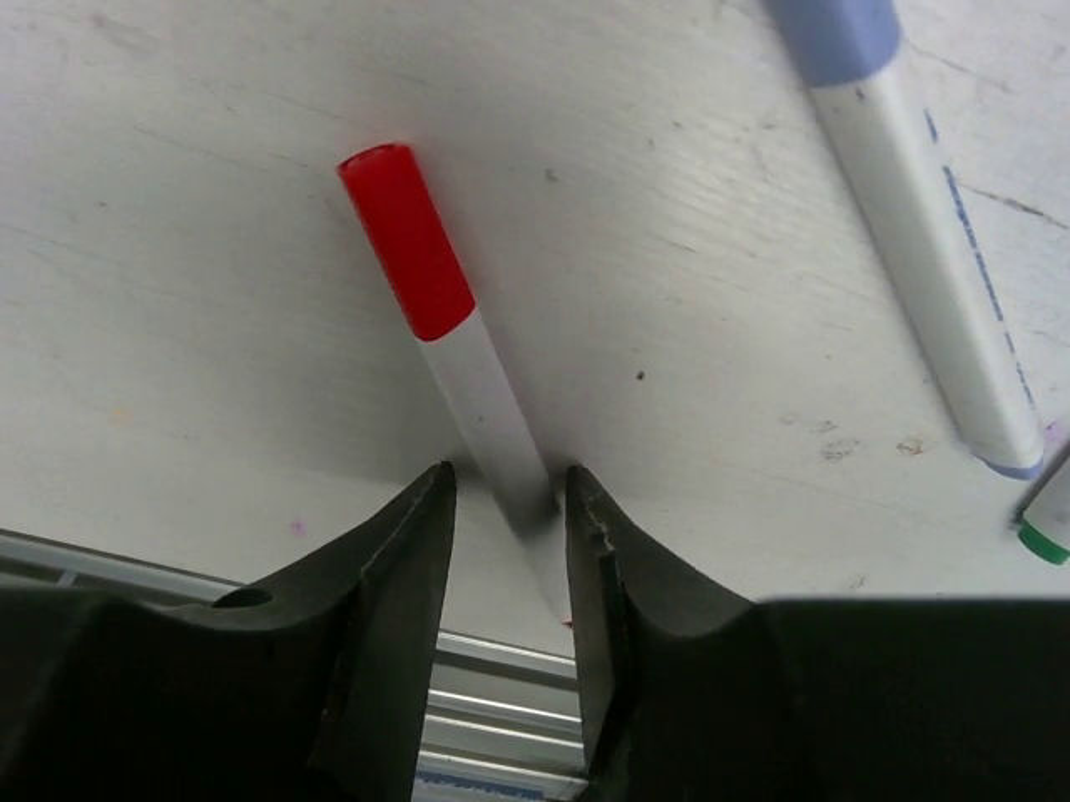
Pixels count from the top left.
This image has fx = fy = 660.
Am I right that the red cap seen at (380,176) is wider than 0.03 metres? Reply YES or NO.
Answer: NO
